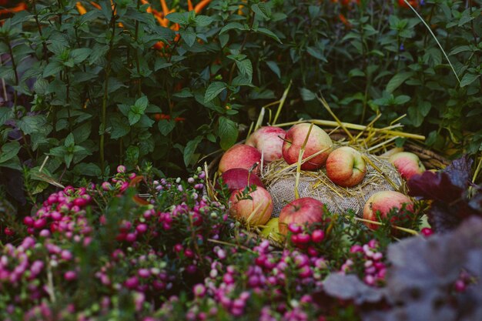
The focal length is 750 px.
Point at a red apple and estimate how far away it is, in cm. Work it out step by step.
Location: (310, 147)
Edges: (284, 141), (330, 151)
Size in pixels = sqrt((330 - 284)^2 + (151 - 141)^2) = 47 px
Real size: about 7.9 cm
Distance = focal length * real size / size in pixels = 750 * 7.9 / 47 = 126.1 cm
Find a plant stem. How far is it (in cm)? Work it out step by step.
Location: (107, 89)
Edges: (102, 174), (115, 5)
Size in pixels = sqrt((115 - 102)^2 + (174 - 5)^2) = 169 px
Real size: about 26.4 cm
Distance = focal length * real size / size in pixels = 750 * 26.4 / 169 = 117.2 cm
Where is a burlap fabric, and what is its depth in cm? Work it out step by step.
Location: (329, 188)
Edges: (267, 188), (401, 185)
Size in pixels = sqrt((401 - 267)^2 + (188 - 185)^2) = 134 px
Real size: about 21.8 cm
Distance = focal length * real size / size in pixels = 750 * 21.8 / 134 = 122.0 cm
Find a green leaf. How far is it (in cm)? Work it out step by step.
Location: (227, 132)
Edges: (225, 117), (228, 148)
Size in pixels = sqrt((228 - 225)^2 + (148 - 117)^2) = 31 px
Real size: about 5.1 cm
Distance = focal length * real size / size in pixels = 750 * 5.1 / 31 = 123.4 cm
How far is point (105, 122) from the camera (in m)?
1.180
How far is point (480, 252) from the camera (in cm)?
81.5
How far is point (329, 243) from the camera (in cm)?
99.9
